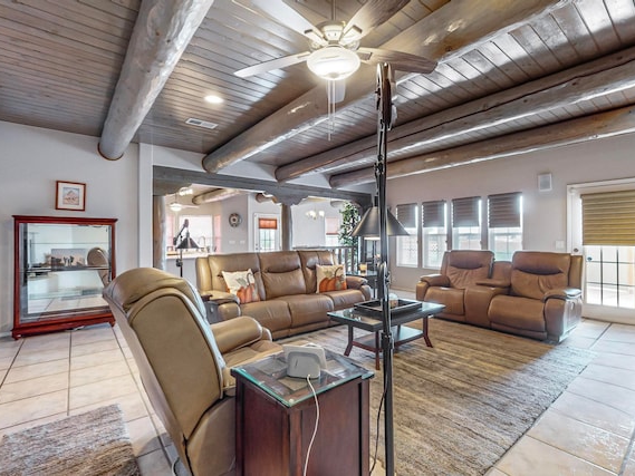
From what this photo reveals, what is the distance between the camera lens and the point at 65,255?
4381mm

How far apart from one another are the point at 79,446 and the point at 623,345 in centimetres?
506

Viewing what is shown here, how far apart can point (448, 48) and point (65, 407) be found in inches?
142

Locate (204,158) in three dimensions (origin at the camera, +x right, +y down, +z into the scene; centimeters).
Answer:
(-184, -130, 541)

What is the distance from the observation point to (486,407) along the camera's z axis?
2309 millimetres

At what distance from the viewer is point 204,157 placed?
5437 millimetres

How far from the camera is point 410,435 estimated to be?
202cm

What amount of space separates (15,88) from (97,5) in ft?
6.34

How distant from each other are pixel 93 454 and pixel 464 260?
4.80m

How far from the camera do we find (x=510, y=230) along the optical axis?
5.71 m

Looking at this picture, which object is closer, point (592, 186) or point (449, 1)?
point (449, 1)

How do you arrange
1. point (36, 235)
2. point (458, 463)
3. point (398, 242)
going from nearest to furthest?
1. point (458, 463)
2. point (36, 235)
3. point (398, 242)

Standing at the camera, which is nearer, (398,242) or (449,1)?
(449,1)

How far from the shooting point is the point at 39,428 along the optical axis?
2.14m

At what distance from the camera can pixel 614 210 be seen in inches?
178

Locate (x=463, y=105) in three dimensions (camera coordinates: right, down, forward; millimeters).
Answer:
(1599, -1451, 3542)

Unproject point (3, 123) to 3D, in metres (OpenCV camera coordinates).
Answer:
(-3.80, -1.39, 4.08)

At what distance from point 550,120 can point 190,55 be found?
425cm

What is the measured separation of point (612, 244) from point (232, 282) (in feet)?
17.1

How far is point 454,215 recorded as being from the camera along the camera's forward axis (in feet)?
21.0

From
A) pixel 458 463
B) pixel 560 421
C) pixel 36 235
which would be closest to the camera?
pixel 458 463

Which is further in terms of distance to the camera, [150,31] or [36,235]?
[36,235]

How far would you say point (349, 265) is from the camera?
8.08 m
